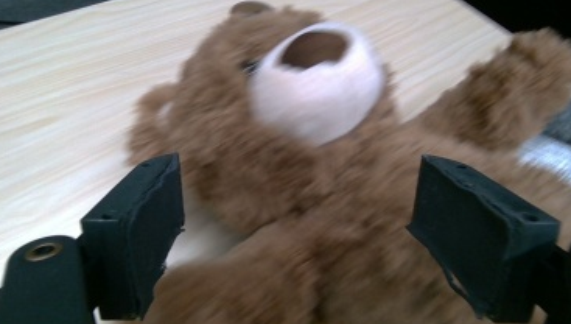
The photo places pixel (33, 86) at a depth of 24.9 cm.
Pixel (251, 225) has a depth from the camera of 17.5 cm.
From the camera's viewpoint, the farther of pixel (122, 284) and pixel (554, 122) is pixel (554, 122).
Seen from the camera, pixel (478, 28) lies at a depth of 39.8 cm.
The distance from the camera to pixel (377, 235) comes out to 14.9 cm.
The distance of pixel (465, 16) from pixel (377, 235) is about 37.5 cm.
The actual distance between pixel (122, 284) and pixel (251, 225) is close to 10.9 cm.
